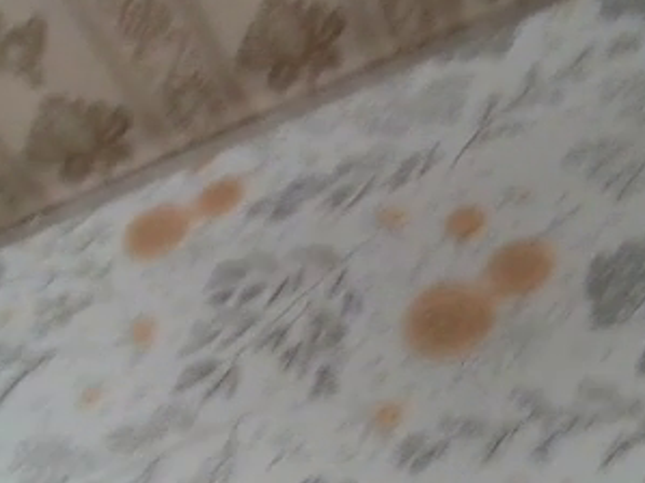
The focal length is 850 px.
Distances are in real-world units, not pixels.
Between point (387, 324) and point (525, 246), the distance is 7 cm.
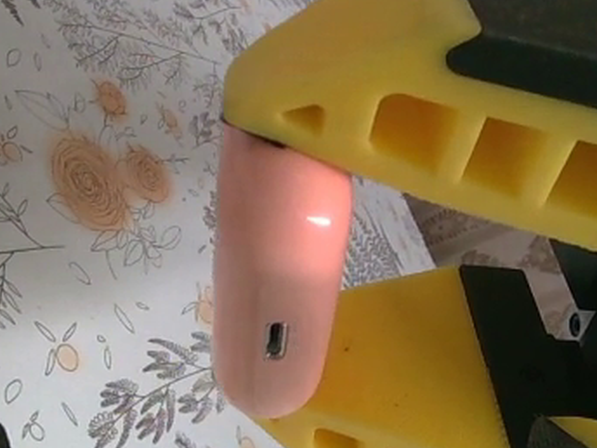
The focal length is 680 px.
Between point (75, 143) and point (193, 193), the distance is 8 cm.
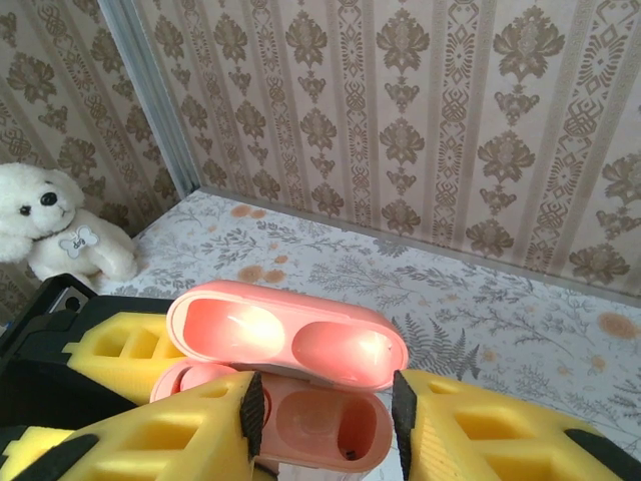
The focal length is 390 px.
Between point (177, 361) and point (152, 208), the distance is 82 cm.
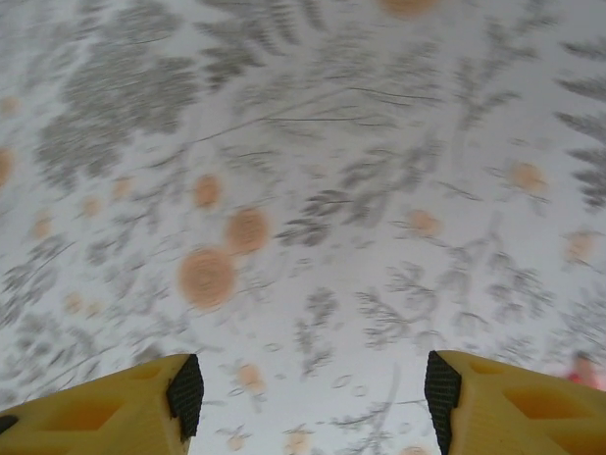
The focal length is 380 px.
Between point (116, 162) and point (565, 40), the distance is 29 cm.
